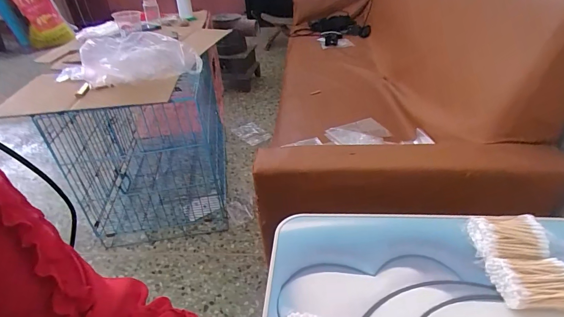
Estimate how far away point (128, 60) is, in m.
0.88
